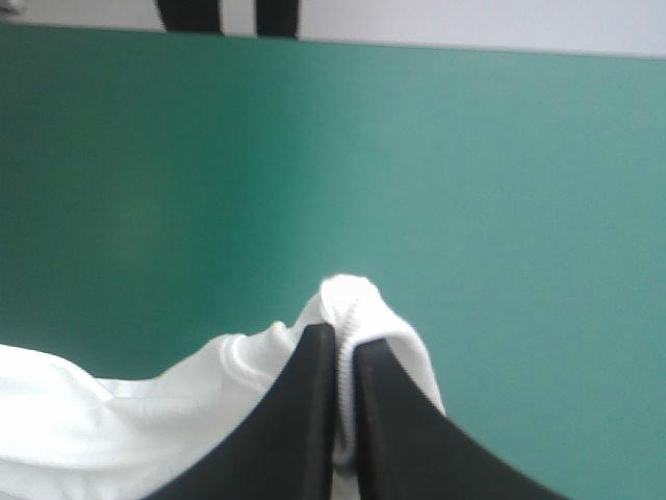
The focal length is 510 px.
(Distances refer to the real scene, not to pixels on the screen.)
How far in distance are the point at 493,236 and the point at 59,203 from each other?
1.494 ft

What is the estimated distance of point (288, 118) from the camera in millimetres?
604

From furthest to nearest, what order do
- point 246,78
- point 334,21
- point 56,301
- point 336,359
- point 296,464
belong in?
point 334,21, point 246,78, point 56,301, point 336,359, point 296,464

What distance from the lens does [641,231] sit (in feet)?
1.66

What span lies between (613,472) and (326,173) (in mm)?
371

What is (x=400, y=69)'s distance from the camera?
0.63 m

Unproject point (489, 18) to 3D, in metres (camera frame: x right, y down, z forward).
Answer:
(0.447, -0.588, 1.469)

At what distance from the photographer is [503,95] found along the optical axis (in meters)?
0.60

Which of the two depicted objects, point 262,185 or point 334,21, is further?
point 334,21

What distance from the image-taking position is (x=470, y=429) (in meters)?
0.43

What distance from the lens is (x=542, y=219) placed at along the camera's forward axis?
0.52 metres

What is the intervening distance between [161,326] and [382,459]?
0.45m

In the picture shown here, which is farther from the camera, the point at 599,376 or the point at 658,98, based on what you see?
the point at 658,98

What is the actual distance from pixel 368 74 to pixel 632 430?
0.46 metres

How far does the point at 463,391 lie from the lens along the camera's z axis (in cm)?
44.0

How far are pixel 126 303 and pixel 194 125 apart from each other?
0.736 ft

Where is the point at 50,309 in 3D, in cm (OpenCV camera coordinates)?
(-26.8, 8.0, 49.5)

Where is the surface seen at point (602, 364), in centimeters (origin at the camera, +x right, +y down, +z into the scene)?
(23.2, 11.9, 44.6)

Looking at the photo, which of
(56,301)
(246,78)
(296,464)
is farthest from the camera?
(246,78)

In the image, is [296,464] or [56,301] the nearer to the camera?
[296,464]

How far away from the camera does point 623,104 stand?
58.3 cm

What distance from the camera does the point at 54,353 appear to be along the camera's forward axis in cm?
47.3

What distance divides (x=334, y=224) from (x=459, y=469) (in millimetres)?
463
